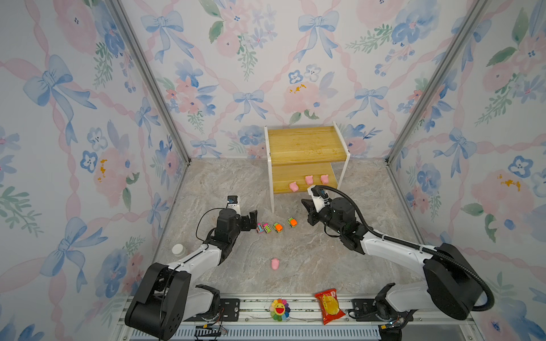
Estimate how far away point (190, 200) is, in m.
1.05
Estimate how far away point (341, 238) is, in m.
0.67
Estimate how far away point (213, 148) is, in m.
1.21
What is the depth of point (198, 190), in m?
1.09
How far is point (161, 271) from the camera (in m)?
0.46
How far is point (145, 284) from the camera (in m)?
0.44
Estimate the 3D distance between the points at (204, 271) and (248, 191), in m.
0.56
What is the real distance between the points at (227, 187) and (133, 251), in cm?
47.7
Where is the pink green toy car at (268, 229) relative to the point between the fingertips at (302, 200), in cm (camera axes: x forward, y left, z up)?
8.8, 13.9, -13.3
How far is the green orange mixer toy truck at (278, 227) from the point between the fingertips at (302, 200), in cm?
18.4
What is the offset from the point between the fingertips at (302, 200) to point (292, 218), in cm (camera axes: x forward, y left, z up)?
14.1, 2.8, -9.2
